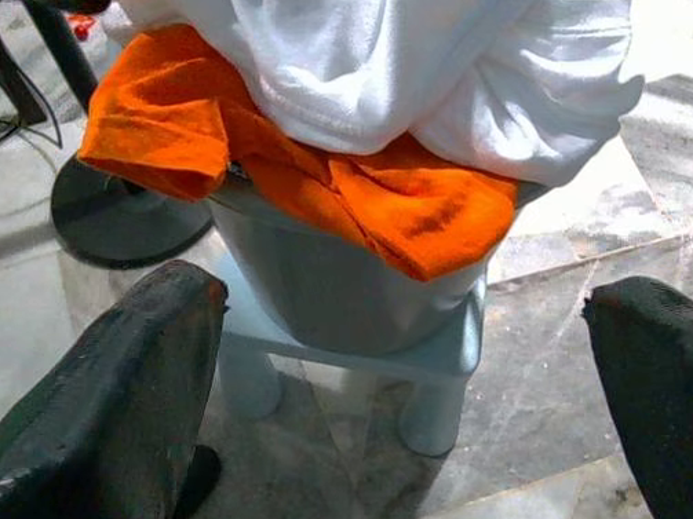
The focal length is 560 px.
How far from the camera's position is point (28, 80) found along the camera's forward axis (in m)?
1.132

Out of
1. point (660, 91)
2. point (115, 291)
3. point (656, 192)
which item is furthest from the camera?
point (660, 91)

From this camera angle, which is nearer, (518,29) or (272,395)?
(518,29)

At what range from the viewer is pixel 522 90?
0.283 m

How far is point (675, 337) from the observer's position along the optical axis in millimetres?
72

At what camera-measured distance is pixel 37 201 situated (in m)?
1.077

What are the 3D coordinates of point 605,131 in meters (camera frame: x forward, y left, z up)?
(0.303, -0.143, 0.070)

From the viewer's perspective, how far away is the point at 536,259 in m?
1.009

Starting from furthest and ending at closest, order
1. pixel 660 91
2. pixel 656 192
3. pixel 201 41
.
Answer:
1. pixel 660 91
2. pixel 656 192
3. pixel 201 41

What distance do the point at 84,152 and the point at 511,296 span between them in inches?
32.29

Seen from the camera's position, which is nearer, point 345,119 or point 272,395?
point 345,119

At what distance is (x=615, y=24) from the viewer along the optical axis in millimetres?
279

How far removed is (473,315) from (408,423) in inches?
9.92

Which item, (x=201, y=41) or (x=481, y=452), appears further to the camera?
(x=481, y=452)

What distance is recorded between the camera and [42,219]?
1.058m

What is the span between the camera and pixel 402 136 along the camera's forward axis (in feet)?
0.998

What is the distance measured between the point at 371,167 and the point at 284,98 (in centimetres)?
5.5

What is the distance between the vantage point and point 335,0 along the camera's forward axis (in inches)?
10.30

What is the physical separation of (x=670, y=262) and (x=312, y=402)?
70.3 centimetres

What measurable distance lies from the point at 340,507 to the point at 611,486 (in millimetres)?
411

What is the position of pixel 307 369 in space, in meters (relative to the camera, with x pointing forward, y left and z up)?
(0.911, 0.063, -0.183)

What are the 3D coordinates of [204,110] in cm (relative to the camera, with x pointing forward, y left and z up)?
(28.2, 7.1, 7.4)

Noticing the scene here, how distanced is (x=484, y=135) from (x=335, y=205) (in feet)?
0.284
